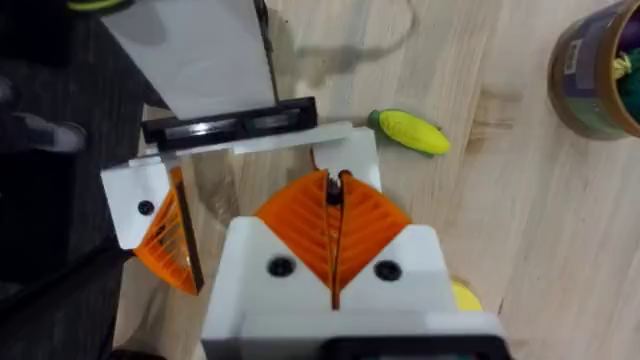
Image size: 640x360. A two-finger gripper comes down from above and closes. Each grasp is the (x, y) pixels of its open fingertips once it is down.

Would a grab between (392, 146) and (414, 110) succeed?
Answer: Yes

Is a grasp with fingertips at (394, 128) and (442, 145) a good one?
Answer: No

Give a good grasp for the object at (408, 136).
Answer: [[396, 153], [417, 108]]

